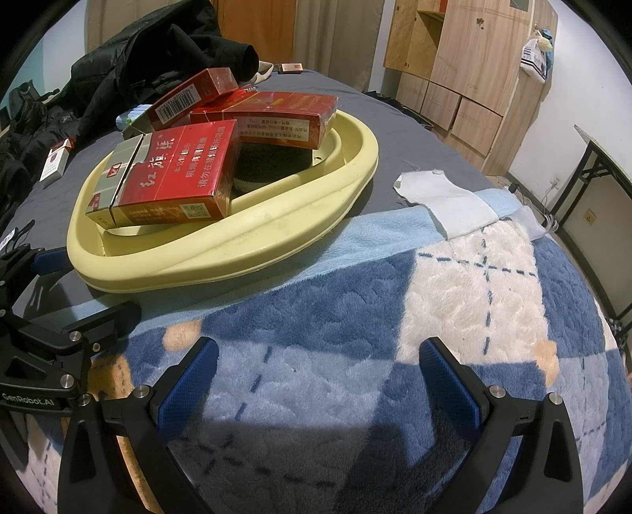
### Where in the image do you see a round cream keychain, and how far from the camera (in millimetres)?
no round cream keychain in view

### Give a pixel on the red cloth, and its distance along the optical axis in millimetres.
no red cloth in this image

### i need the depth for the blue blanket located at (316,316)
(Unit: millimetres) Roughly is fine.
114

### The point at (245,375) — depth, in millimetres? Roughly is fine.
99

